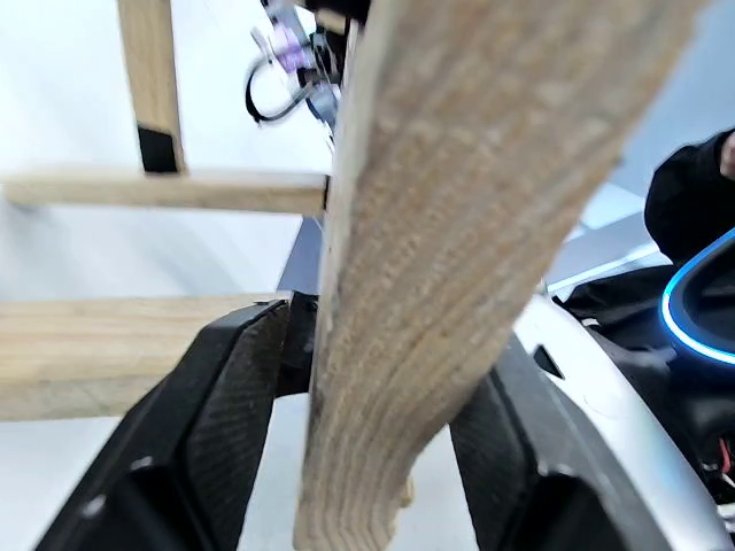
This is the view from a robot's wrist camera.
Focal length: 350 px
1. What's the depth of point (376, 395) in this frame?
[a] 6.2cm [b] 13.6cm
[a] 6.2cm
2. I want to know how far point (351, 397) is from the camera.
[a] 11.0cm [b] 6.3cm [c] 3.6cm [d] 19.1cm
[b] 6.3cm
3. How far into the scene is point (322, 447), counting from the camera?
[a] 3.5cm [b] 6.9cm [c] 9.7cm [d] 4.9cm
[b] 6.9cm
